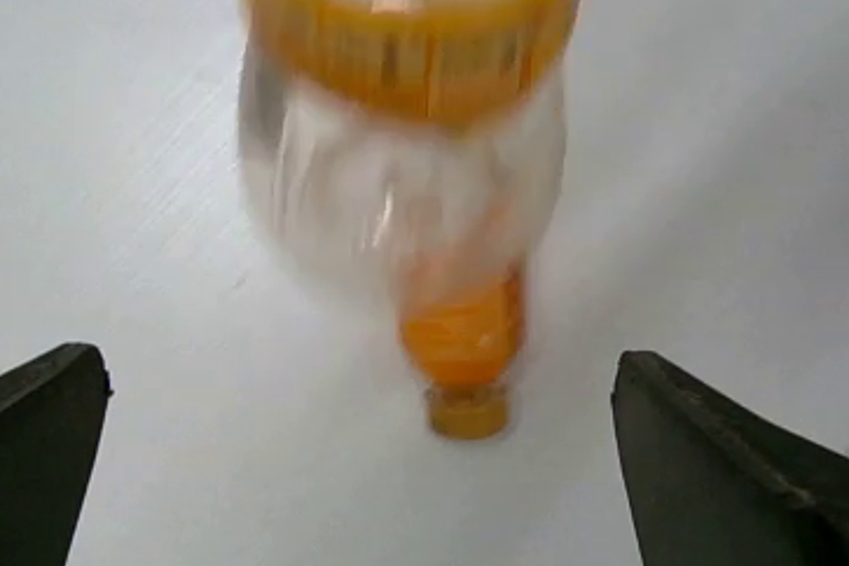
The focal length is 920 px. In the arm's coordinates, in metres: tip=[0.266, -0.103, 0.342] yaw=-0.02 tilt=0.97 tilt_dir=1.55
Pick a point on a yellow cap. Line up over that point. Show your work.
Yellow cap: at (464, 410)
Spot straight below the gripper: (387, 349)
Gap right in the picture: about 0.038 m
Gap up in the picture: about -0.029 m
Picture right, in the arm's axes = (cos(yaw), sin(yaw)) = (cos(-0.02), sin(-0.02)) = (1.000, -0.020)
Picture up, in the arm's axes = (-sin(yaw), cos(yaw)) = (0.020, 1.000)
Move = gap right * picture right + gap up * picture up = 0.038 * (1.000, -0.020) + (-0.029) * (0.020, 1.000) = (0.037, -0.030) m
New position = tip + move = (0.266, -0.103) + (0.037, -0.030) = (0.303, -0.133) m
Length of the move = sqrt(0.037^2 + (-0.030)^2) = 0.048 m
Lined up before moving (within 0.02 m)? 0.048 >= 0.02, so no
